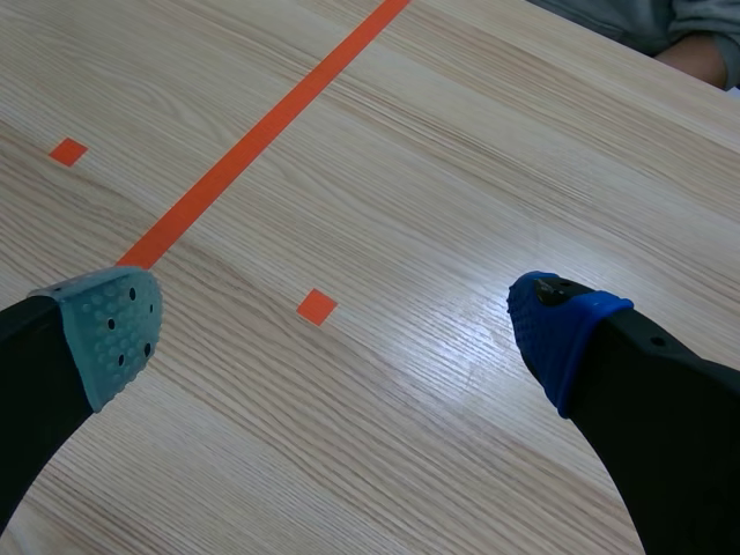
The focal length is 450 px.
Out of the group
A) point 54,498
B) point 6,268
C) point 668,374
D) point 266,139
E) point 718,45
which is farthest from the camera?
point 718,45

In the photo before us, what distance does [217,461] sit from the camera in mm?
255

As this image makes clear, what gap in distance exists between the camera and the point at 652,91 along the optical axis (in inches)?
17.07

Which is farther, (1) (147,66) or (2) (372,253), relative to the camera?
(1) (147,66)

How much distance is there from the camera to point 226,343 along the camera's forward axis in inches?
11.15

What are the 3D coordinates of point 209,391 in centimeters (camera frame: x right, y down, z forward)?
(-10.0, 7.0, 27.0)

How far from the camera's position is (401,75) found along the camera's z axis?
40.2cm

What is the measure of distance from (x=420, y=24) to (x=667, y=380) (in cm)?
44.9

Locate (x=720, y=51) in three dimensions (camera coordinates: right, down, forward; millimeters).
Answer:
(410, -267, 532)

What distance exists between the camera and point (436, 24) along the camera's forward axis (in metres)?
0.438

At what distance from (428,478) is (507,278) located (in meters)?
0.148

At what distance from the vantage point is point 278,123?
1.190ft

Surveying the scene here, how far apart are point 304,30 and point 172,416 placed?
34.6cm

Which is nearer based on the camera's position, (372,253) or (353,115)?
(372,253)

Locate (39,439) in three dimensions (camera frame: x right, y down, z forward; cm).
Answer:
(-6.0, 2.9, 8.0)

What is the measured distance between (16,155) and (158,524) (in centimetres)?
27.5

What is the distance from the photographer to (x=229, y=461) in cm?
25.5

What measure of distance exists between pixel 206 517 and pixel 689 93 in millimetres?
544

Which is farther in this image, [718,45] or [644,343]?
[718,45]

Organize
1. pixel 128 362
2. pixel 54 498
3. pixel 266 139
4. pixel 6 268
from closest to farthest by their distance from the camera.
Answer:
pixel 128 362 < pixel 54 498 < pixel 6 268 < pixel 266 139

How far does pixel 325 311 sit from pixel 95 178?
0.634ft

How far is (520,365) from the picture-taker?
301 mm

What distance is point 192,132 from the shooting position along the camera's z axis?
349mm
